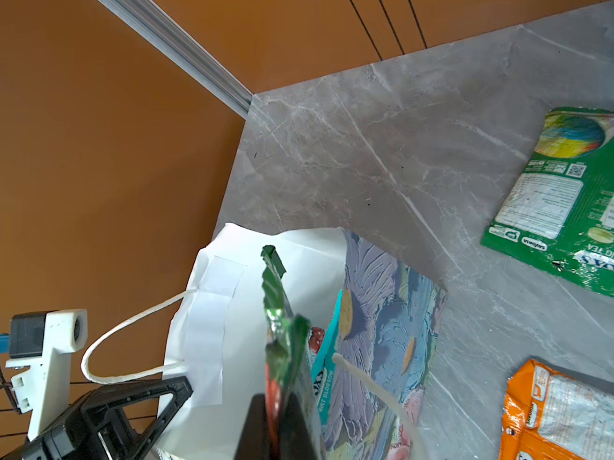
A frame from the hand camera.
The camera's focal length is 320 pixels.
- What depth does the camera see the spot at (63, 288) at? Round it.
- 19 in
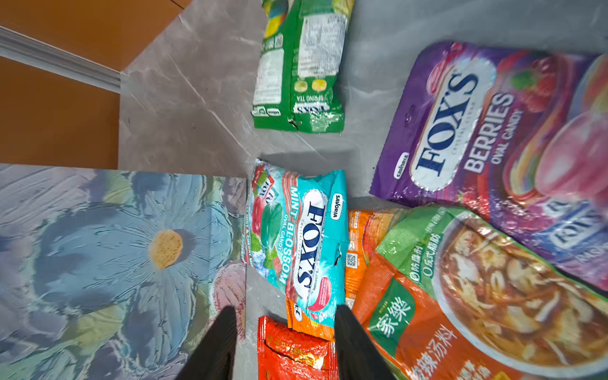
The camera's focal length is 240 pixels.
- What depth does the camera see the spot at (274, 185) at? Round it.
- 11 in
